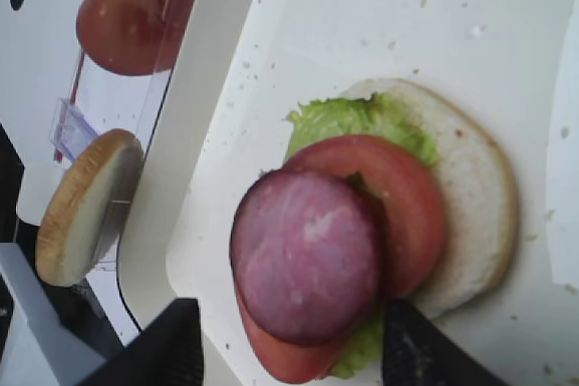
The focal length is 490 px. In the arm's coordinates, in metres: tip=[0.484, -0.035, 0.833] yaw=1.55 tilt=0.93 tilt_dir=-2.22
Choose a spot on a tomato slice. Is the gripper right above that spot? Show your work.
Tomato slice: pixel (403, 183)
Going straight down, the gripper lands at: (346, 329)
Gap right in the image: about 0.013 m
Gap up in the image: about 0.039 m
Image right, in the arm's axes = (cos(yaw), sin(yaw)) = (cos(1.55), sin(1.55)) = (0.021, 1.000)
Image up, in the arm's axes = (-sin(yaw), cos(yaw)) = (-1.000, 0.021)
Move = gap right * image right + gap up * image up = 0.013 * (0.021, 1.000) + 0.039 * (-1.000, 0.021) = (-0.039, 0.014) m
New position = tip + move = (0.484, -0.035) + (-0.039, 0.014) = (0.445, -0.021) m
Distance to move = sqrt((-0.039)^2 + 0.014^2) = 0.041 m
Lined up (within 0.02 m)? 0.041 >= 0.02, so no
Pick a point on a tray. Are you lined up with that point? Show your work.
Tray: pixel (307, 36)
Going straight down, the gripper lands at: (346, 329)
Gap right in the image: about -0.051 m
Gap up in the image: about 0.111 m
Image right, in the arm's axes = (cos(yaw), sin(yaw)) = (cos(1.55), sin(1.55)) = (0.021, 1.000)
Image up, in the arm's axes = (-sin(yaw), cos(yaw)) = (-1.000, 0.021)
Move = gap right * image right + gap up * image up = -0.051 * (0.021, 1.000) + 0.111 * (-1.000, 0.021) = (-0.112, -0.049) m
New position = tip + move = (0.484, -0.035) + (-0.112, -0.049) = (0.372, -0.084) m
Distance to move = sqrt((-0.112)^2 + (-0.049)^2) = 0.122 m
Lined up (within 0.02 m)? 0.122 >= 0.02, so no
